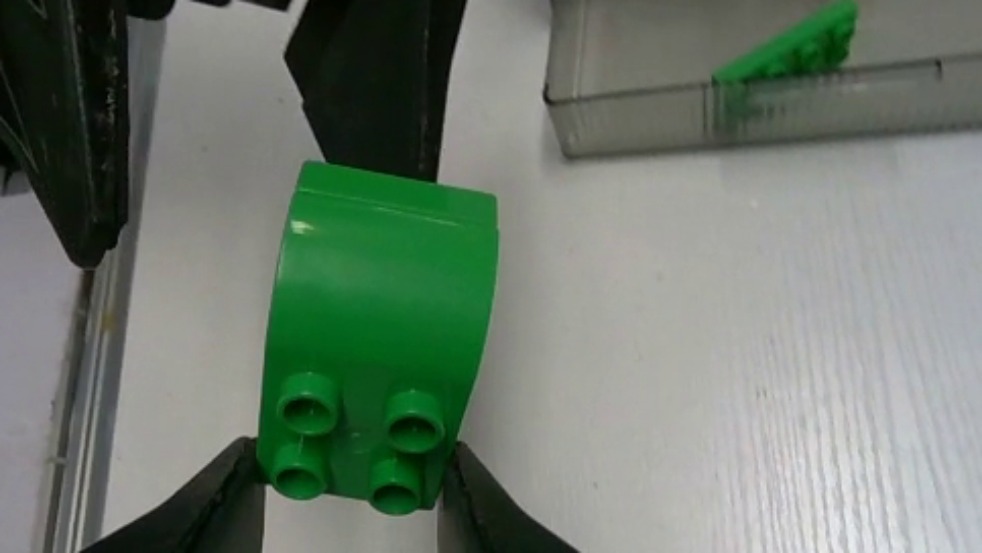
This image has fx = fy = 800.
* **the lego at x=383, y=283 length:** 5.4 cm.
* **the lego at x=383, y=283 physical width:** 3.1 cm.
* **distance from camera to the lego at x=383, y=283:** 11.6 cm.
